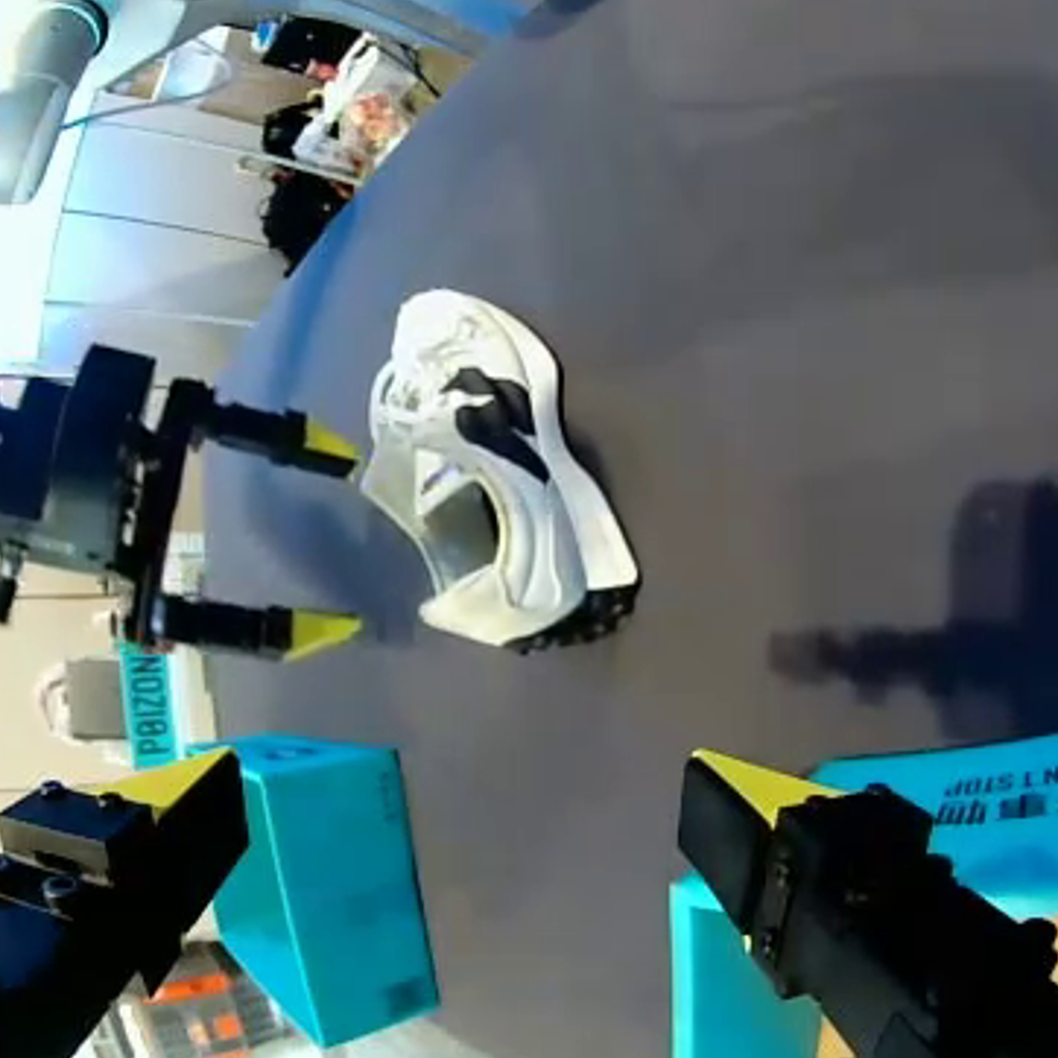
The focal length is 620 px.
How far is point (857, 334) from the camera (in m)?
0.250
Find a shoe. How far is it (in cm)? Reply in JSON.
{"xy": [489, 474], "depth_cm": 34.3}
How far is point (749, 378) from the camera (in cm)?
30.2
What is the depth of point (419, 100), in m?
2.054
